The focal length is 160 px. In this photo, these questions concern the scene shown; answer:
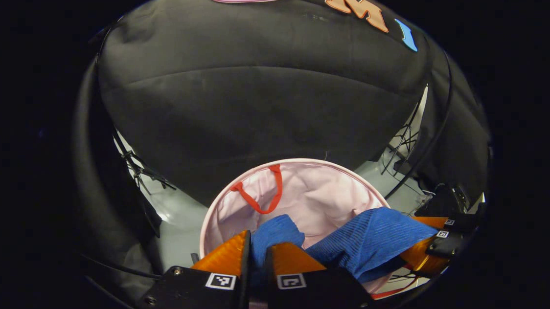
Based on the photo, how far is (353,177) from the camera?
0.32m

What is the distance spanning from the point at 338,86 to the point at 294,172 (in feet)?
1.13

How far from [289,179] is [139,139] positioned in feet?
1.52

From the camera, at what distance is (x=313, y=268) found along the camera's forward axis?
75mm

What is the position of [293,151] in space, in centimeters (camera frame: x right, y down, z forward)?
(6.5, -1.1, 55.3)

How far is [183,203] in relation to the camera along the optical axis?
0.65 meters

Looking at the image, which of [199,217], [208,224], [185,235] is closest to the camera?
[208,224]

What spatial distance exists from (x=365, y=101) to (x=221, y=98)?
1.581 ft

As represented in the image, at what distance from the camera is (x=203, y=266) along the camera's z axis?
6.8 centimetres

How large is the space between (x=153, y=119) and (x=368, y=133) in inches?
31.12

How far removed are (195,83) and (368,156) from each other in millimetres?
835

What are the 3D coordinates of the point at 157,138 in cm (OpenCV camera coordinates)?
(-34.6, -6.4, 37.0)

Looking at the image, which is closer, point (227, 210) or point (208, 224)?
point (208, 224)

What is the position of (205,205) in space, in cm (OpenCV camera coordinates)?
(-32.7, 27.2, 65.5)

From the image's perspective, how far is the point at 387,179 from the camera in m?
0.92

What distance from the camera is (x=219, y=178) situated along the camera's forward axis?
54.2cm

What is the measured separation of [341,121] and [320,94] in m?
0.15

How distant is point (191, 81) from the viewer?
31.7 centimetres

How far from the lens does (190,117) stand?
1.219 feet

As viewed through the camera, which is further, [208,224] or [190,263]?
[190,263]

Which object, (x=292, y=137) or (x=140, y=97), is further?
(x=292, y=137)

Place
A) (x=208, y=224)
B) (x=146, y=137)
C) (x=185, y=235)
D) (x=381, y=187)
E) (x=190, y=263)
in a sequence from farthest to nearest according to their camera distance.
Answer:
(x=381, y=187)
(x=185, y=235)
(x=190, y=263)
(x=146, y=137)
(x=208, y=224)

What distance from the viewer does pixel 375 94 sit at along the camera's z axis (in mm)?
452
